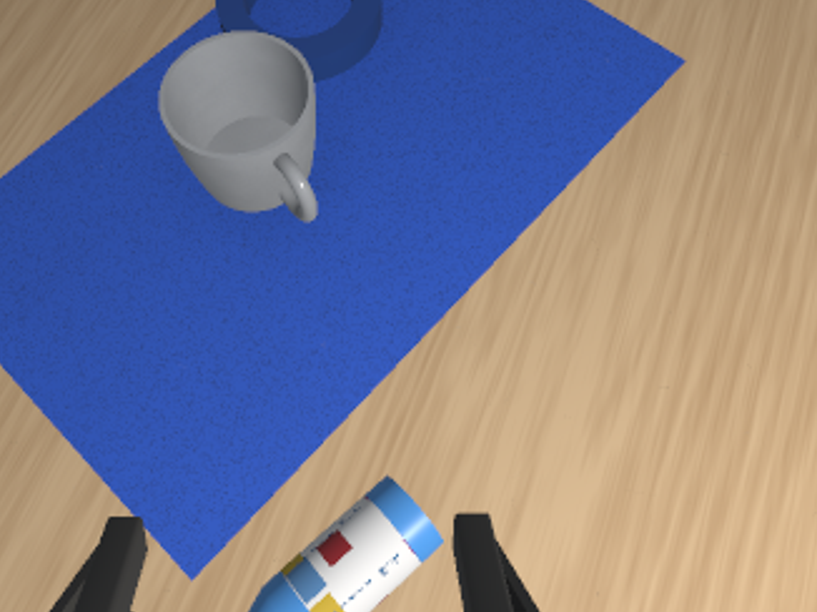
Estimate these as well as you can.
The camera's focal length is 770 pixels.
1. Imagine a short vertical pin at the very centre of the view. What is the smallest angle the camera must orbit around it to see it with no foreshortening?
68 deg
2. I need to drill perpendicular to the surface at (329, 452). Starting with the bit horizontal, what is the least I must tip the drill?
89 deg
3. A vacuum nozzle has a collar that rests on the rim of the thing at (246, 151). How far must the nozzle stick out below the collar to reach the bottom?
6.9 centimetres
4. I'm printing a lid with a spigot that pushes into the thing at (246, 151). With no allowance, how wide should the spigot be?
8.2 centimetres
